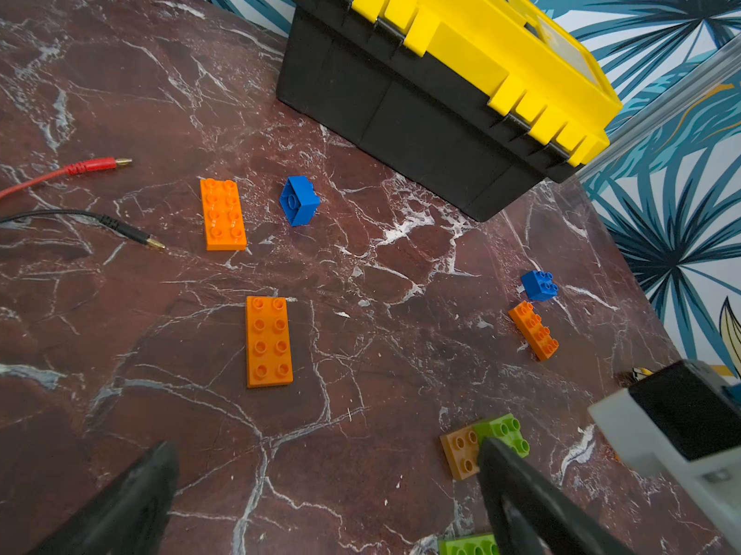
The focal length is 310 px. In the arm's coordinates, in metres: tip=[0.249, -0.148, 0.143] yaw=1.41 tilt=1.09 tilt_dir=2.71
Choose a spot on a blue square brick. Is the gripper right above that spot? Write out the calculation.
Blue square brick: at (301, 201)
Going straight down, the gripper lands at: (232, 468)
Error right in the image ≈ 0.025 m
Error up in the image ≈ 0.196 m
Image right, in the arm's axes = (cos(yaw), sin(yaw)) = (cos(1.41), sin(1.41)) = (0.160, 0.987)
Image up, in the arm's axes = (-sin(yaw), cos(yaw)) = (-0.987, 0.160)
Move = error right · image right + error up · image up = 0.025 · (0.160, 0.987) + 0.196 · (-0.987, 0.160) = (-0.189, 0.056) m
Goal = tip + move = (0.249, -0.148) + (-0.189, 0.056) = (0.060, -0.092) m
Length of the move = √((-0.189)² + 0.056²) = 0.197 m
Lined up (within 0.02 m)? 0.197 ≥ 0.02, so no
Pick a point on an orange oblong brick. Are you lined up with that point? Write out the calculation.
Orange oblong brick: at (270, 371)
Going straight down, the gripper lands at: (232, 468)
Error right in the image ≈ 0.016 m
Error up in the image ≈ 0.057 m
Image right, in the arm's axes = (cos(yaw), sin(yaw)) = (cos(1.41), sin(1.41)) = (0.160, 0.987)
Image up, in the arm's axes = (-sin(yaw), cos(yaw)) = (-0.987, 0.160)
Move = error right · image right + error up · image up = 0.016 · (0.160, 0.987) + 0.057 · (-0.987, 0.160) = (-0.054, 0.025) m
Goal = tip + move = (0.249, -0.148) + (-0.054, 0.025) = (0.195, -0.123) m
Length of the move = √((-0.054)² + 0.025²) = 0.060 m
Lined up (within 0.02 m)? 0.060 ≥ 0.02, so no
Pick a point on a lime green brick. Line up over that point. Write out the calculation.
Lime green brick: at (501, 428)
Going straight down, the gripper lands at: (232, 468)
Error right in the image ≈ 0.213 m
Error up in the image ≈ 0.028 m
Image right, in the arm's axes = (cos(yaw), sin(yaw)) = (cos(1.41), sin(1.41)) = (0.160, 0.987)
Image up, in the arm's axes = (-sin(yaw), cos(yaw)) = (-0.987, 0.160)
Move = error right · image right + error up · image up = 0.213 · (0.160, 0.987) + 0.028 · (-0.987, 0.160) = (0.006, 0.215) m
Goal = tip + move = (0.249, -0.148) + (0.006, 0.215) = (0.255, 0.067) m
Length of the move = √(0.006² + 0.215²) = 0.215 m
Lined up to begin with (within 0.02 m)? 0.215 ≥ 0.02, so no
